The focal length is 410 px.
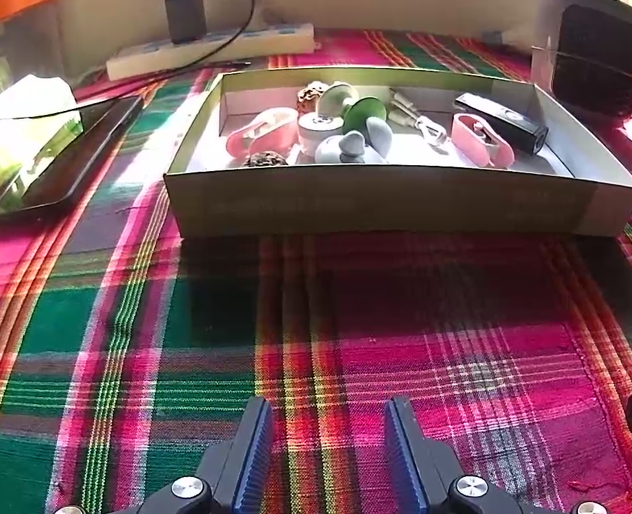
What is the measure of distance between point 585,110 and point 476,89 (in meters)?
0.132

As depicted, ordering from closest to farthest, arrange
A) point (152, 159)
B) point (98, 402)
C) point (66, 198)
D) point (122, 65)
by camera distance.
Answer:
1. point (98, 402)
2. point (66, 198)
3. point (152, 159)
4. point (122, 65)

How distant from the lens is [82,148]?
268 millimetres

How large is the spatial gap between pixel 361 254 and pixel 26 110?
0.309 meters

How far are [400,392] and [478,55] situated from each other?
0.501 m

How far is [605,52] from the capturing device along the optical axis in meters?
0.261

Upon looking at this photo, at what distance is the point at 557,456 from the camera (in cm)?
10.7

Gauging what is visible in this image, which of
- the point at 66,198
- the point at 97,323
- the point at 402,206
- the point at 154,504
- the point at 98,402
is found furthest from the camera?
the point at 66,198

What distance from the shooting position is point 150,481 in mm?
107

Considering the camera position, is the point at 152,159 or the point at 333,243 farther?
the point at 152,159

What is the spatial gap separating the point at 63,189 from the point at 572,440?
30.5 centimetres

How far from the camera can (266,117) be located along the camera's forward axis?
0.245 meters

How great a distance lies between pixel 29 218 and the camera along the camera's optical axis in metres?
0.210

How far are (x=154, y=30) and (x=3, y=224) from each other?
1.407 ft

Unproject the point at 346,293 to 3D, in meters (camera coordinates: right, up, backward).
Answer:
(0.012, -0.014, -0.163)

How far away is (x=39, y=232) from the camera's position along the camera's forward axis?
20.5 cm

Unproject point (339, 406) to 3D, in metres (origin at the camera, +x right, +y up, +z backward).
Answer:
(0.008, -0.049, -0.127)

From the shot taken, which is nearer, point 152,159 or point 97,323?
point 97,323

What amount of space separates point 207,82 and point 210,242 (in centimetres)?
25.2

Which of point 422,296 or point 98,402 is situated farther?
point 422,296

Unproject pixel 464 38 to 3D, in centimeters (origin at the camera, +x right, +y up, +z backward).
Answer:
(22.4, 34.7, -54.0)

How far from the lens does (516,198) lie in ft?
0.572

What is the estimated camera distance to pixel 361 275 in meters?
0.169
